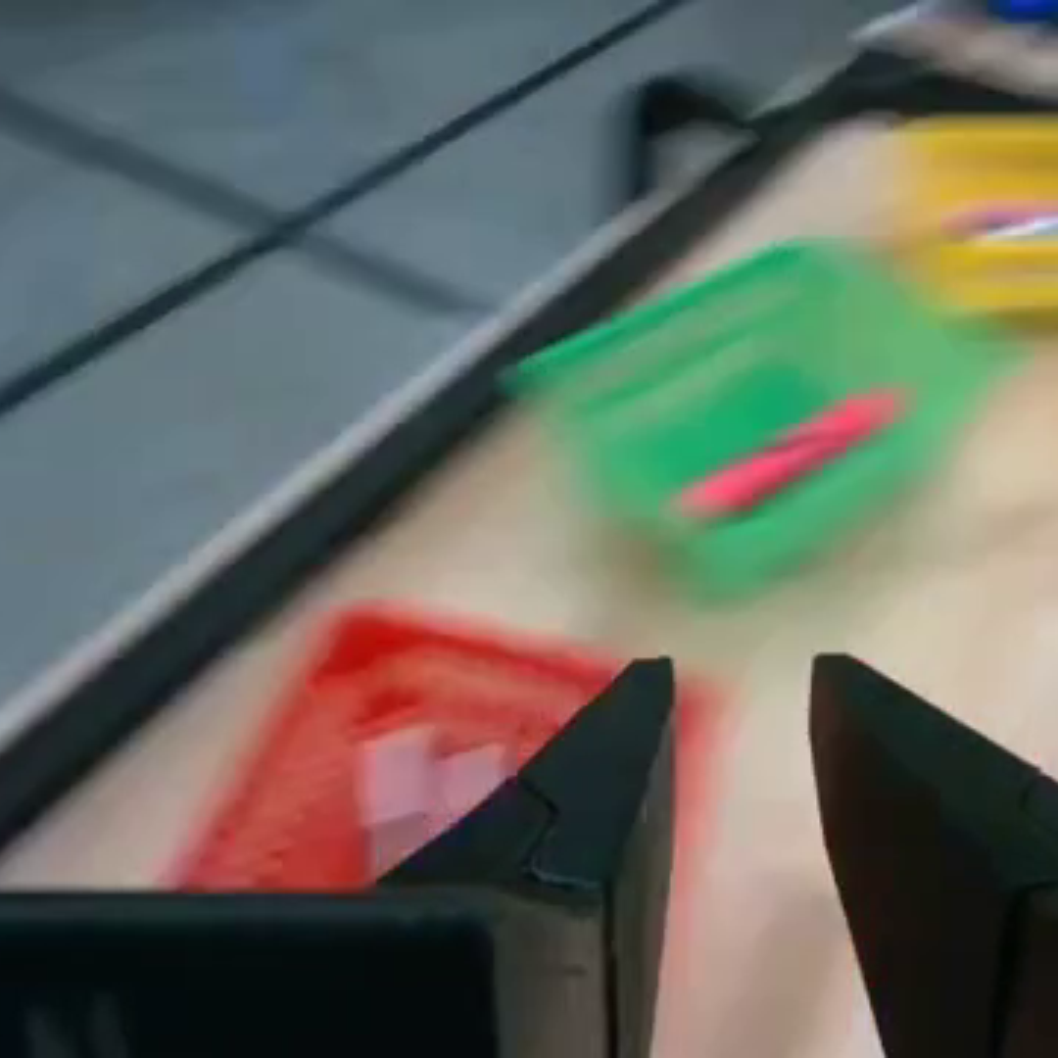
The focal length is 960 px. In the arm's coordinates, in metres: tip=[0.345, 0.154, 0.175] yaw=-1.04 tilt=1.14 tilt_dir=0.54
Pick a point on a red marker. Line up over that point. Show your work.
Red marker: at (792, 456)
Where the gripper would land: below the image
Gap right in the image ≈ 0.035 m
Gap up in the image ≈ 0.221 m
Image right, in the arm's axes = (cos(yaw), sin(yaw)) = (cos(-1.04), sin(-1.04)) = (0.506, -0.862)
Image up, in the arm's axes = (-sin(yaw), cos(yaw)) = (0.862, 0.506)
Move = gap right × image right + gap up × image up = 0.035 × (0.506, -0.862) + 0.221 × (0.862, 0.506) = (0.208, 0.082) m
Target = tip + move = (0.345, 0.154) + (0.208, 0.082) = (0.553, 0.236) m
Length of the move = √(0.208² + 0.082²) = 0.224 m
Already lined up (within 0.02 m)? 0.224 ≥ 0.02, so no
